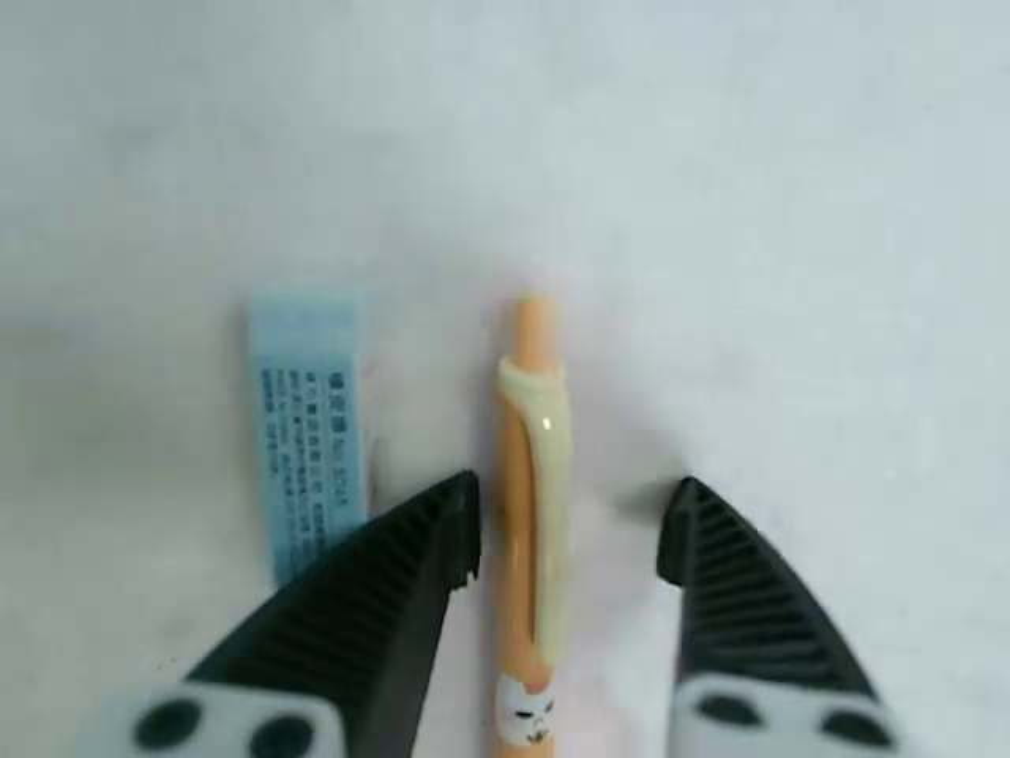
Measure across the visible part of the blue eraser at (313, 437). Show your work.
True size ≈ 1.8 cm
Opposite edges: (256, 441), (358, 434)
Size in the image = sqrt((358 - 256)^2 + (441 - 434)^2) = 102 px
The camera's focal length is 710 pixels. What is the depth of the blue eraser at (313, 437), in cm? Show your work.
Depth = focal length * true size / size in the image = 710 * 1.8 / 102 = 12.5 cm
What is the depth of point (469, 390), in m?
0.13
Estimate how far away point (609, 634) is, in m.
0.15
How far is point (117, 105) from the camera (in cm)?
11.5
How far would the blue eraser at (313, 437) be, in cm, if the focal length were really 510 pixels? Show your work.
Depth = focal length * true size / size in the image = 510 * 1.8 / 102 = 9.0 cm
